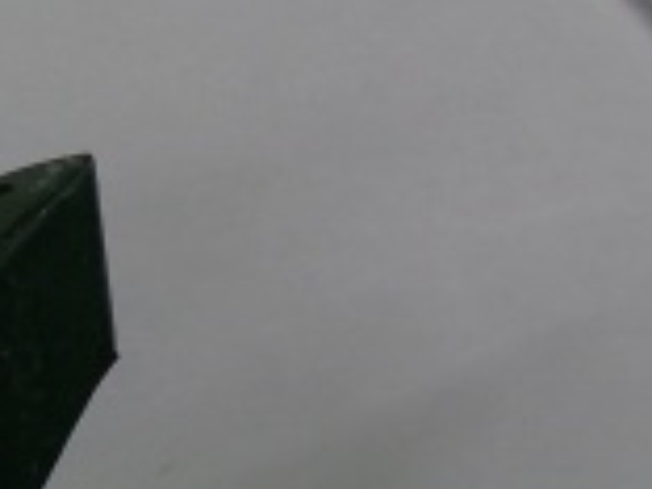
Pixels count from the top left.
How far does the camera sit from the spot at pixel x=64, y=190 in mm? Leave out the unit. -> 93
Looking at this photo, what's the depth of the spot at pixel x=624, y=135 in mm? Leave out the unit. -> 209
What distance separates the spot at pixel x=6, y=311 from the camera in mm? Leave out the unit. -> 82
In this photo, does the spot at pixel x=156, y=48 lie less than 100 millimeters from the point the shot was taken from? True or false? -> False.
